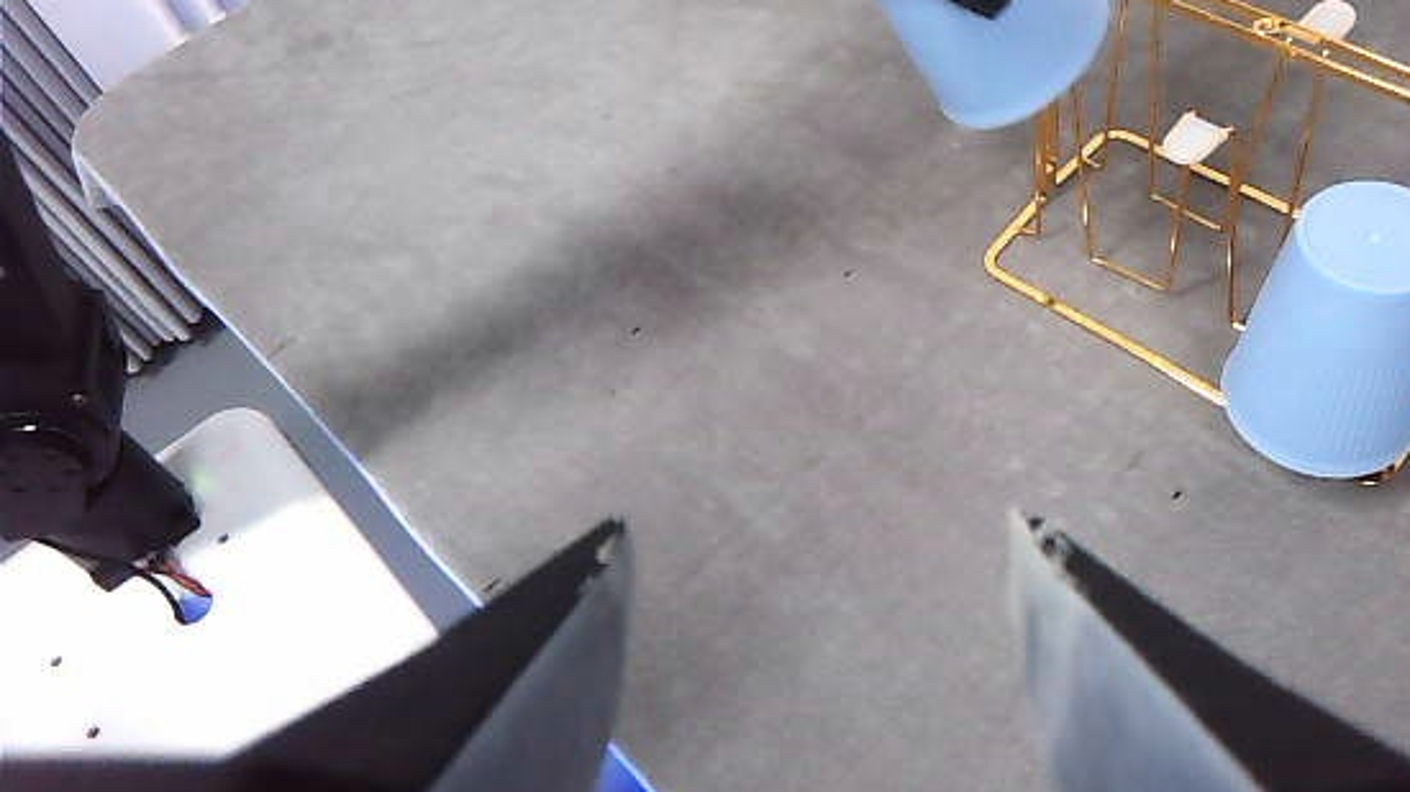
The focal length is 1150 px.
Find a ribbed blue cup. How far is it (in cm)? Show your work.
Pixel: (1324, 380)
Edges: (1303, 473), (1374, 182)
Span in pixels = √((1374 - 1303)² + (473 - 182)²) = 300 px
Physical span ≈ 12.8 cm
Depth = focal length × physical span / span in pixels = 1150 × 12.8 / 300 = 49.1 cm
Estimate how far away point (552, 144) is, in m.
0.741
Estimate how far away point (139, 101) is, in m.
0.826
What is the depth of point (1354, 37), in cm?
69.7
